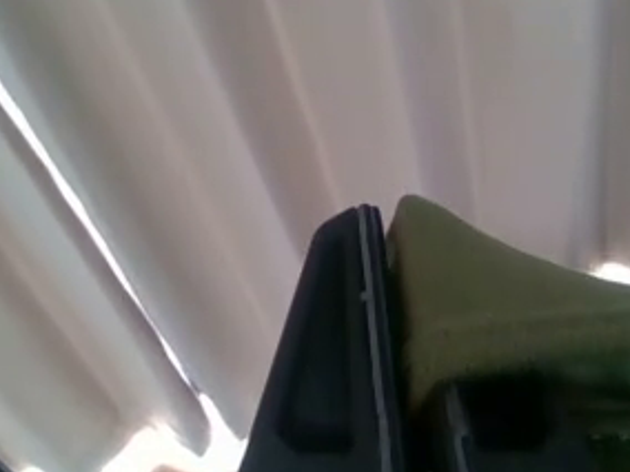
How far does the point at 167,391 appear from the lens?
3.427 feet

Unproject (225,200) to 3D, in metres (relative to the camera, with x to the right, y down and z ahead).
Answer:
(-0.106, -0.041, 0.867)

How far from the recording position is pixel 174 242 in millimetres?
886

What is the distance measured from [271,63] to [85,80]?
19.0 cm

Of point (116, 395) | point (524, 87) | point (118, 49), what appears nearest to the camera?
point (118, 49)

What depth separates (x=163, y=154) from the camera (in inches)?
31.87

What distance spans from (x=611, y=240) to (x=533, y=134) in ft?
0.909

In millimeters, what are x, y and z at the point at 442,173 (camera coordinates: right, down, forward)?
(164, -78, 919)

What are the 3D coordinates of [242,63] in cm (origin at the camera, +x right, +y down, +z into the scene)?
(-7.4, -18.0, 76.2)

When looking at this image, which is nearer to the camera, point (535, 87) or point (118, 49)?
point (118, 49)

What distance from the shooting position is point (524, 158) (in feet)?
3.056

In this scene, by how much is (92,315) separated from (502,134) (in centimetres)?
57.2

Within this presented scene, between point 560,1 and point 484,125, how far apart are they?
0.545ft

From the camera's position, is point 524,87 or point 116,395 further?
point 116,395

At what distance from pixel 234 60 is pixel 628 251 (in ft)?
2.295

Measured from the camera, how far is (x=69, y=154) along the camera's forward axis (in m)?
0.771

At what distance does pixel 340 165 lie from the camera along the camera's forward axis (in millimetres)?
878

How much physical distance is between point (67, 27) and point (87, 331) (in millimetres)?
421

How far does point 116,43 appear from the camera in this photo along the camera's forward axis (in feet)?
2.360

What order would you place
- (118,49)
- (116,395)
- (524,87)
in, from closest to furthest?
(118,49) < (524,87) < (116,395)

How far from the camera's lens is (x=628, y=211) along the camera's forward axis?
104.3 centimetres

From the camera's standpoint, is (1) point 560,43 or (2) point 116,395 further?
(2) point 116,395

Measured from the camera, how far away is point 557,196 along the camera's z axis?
0.982 meters
